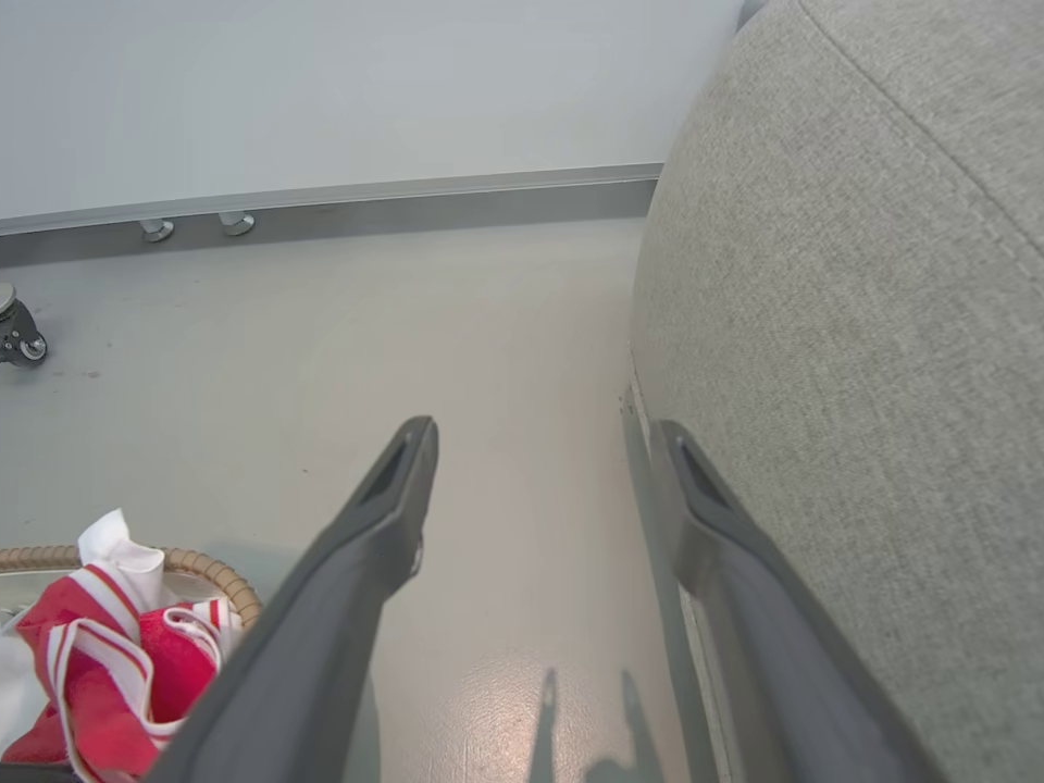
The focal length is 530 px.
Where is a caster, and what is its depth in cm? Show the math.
Location: (13, 340)
Edge pixels: (9, 306), (9, 362)
Size in the image = 362 - 306 = 56 px
Real size ≈ 5.5 cm
Depth = focal length × real size / size in the image = 530 × 5.5 / 56 = 52.1 cm
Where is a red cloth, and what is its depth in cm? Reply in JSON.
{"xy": [128, 659], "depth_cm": 19.9}
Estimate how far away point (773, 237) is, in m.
0.174
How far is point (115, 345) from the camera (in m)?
0.546
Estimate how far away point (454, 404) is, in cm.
48.2
